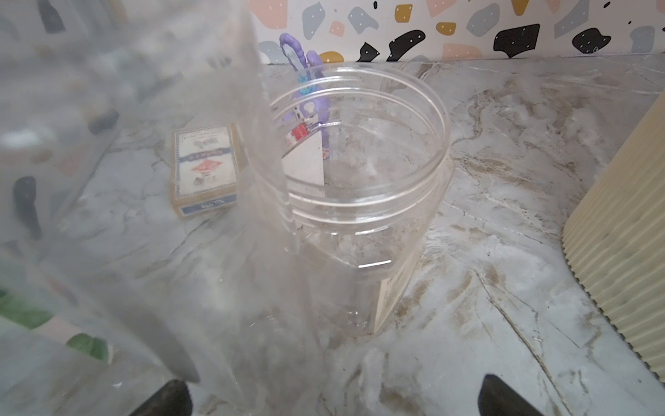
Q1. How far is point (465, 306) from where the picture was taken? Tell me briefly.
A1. Around 180mm.

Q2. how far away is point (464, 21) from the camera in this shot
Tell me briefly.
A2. Roughly 372mm.

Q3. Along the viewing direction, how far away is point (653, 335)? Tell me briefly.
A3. It's about 148mm away.

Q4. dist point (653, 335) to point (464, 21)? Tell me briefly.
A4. Roughly 357mm.

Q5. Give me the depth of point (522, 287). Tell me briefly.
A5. It's about 186mm away.

